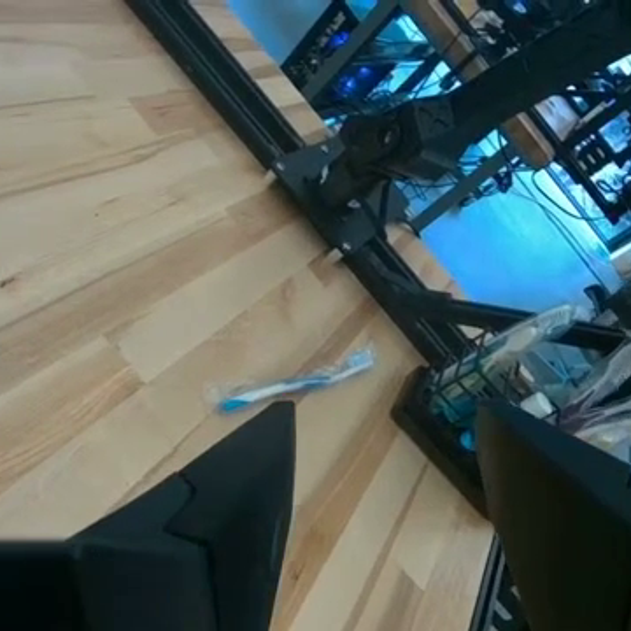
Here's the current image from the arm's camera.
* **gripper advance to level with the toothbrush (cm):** 39.7
